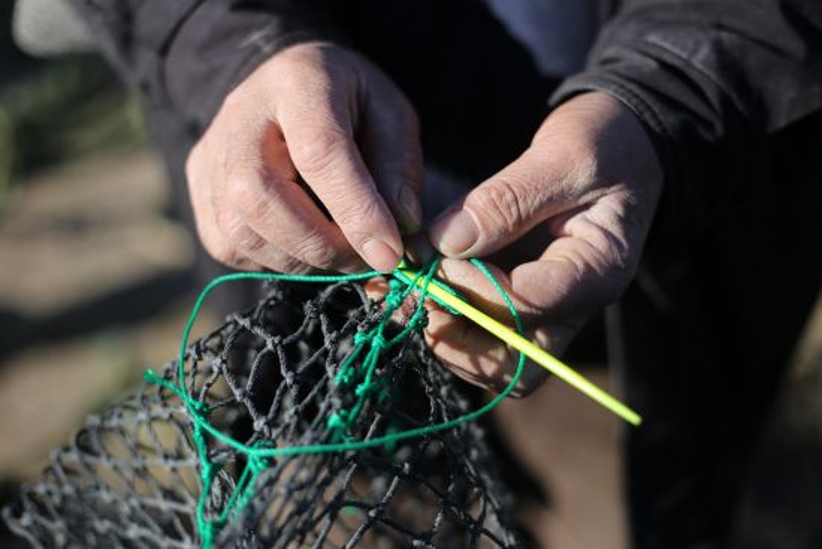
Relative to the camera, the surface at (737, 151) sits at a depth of 66.3 cm.
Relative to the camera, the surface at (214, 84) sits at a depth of 68.6 cm.
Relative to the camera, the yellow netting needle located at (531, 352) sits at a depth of 56.5 cm.
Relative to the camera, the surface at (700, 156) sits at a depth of 65.1 cm.
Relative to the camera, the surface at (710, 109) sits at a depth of 64.6 cm.
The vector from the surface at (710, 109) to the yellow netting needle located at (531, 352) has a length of 17.4 cm.
